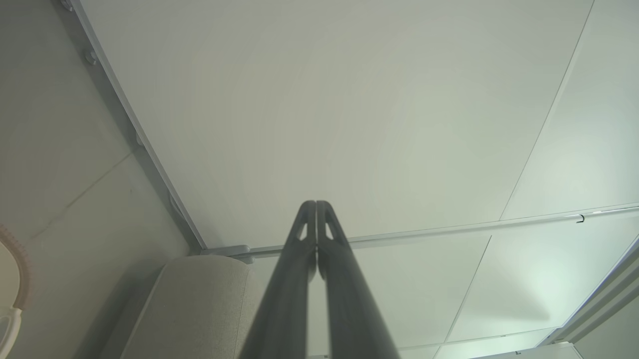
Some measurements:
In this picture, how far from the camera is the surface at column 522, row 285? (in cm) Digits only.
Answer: 115.8
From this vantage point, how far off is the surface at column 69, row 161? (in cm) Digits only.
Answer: 52.5
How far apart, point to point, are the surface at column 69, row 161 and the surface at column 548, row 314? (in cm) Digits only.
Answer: 222.3
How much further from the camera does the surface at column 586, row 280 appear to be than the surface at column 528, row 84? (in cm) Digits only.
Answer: 52.7
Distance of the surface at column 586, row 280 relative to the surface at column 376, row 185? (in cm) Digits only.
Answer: 131.8
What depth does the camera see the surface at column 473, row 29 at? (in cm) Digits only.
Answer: 55.7
